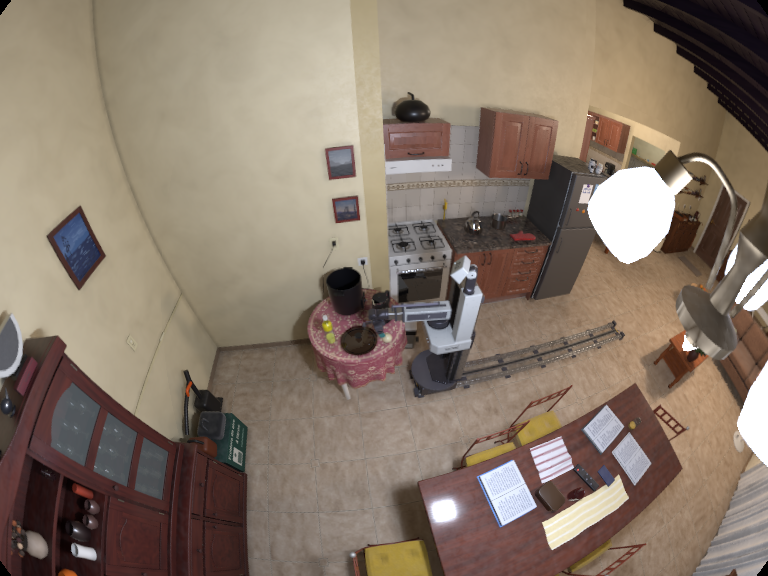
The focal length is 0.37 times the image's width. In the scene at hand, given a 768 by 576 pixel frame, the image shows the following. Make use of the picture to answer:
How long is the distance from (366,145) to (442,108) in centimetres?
109.1

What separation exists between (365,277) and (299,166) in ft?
3.67

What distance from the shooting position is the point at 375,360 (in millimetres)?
2001

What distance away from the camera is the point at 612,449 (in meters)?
1.18

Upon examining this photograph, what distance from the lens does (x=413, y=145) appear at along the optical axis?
2148mm

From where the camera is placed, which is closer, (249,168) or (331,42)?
(331,42)

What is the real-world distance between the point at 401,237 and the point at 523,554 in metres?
2.68

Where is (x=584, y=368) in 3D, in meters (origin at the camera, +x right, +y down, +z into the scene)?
(2.183, 0.877, 2.470)

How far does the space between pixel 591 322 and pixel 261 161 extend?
3913 millimetres

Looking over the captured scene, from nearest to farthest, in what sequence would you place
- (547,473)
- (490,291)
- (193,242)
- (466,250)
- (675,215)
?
(547,473)
(193,242)
(466,250)
(490,291)
(675,215)

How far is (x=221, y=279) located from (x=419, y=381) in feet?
6.43

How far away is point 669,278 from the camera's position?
135.39 inches

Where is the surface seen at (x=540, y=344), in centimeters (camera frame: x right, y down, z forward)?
(170.5, 61.5, 273.0)

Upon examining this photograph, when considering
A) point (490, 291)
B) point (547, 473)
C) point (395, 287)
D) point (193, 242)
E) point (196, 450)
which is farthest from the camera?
point (490, 291)

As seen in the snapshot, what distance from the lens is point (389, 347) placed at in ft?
6.71

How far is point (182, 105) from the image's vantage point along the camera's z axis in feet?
4.15

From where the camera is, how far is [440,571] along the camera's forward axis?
128.6cm

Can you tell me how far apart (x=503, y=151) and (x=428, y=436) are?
2625 mm

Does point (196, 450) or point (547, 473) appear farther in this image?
point (196, 450)

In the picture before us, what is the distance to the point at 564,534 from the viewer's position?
0.89 metres

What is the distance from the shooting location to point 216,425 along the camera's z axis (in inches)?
70.76

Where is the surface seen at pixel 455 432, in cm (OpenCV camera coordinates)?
(61.3, 123.9, 216.7)

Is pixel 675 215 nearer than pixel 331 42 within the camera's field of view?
No
